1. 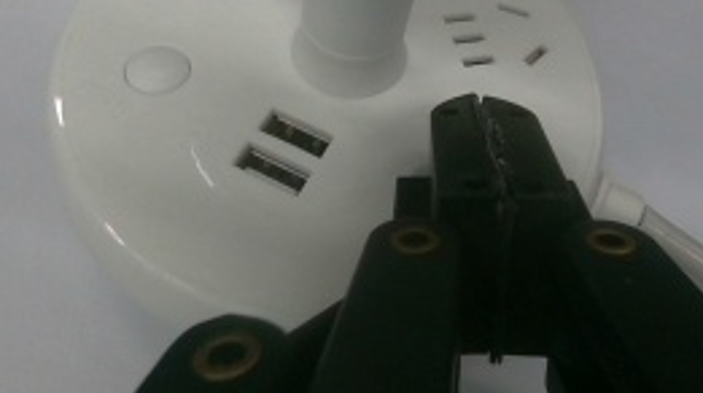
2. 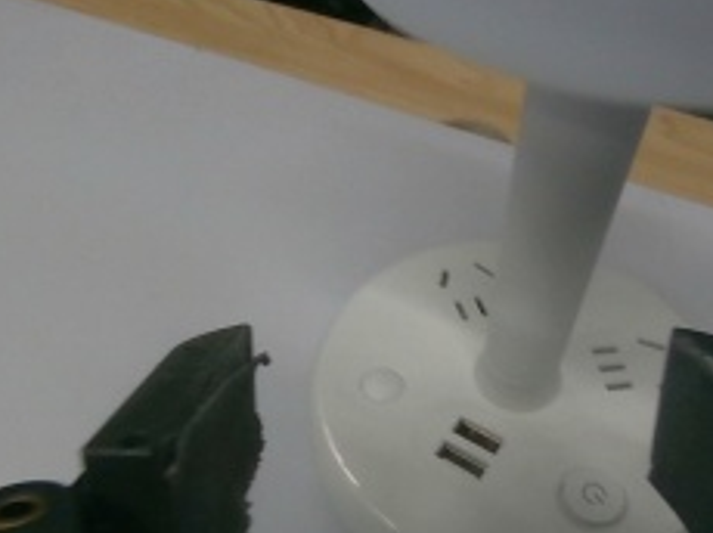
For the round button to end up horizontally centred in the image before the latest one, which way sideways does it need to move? right
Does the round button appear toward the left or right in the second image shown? right
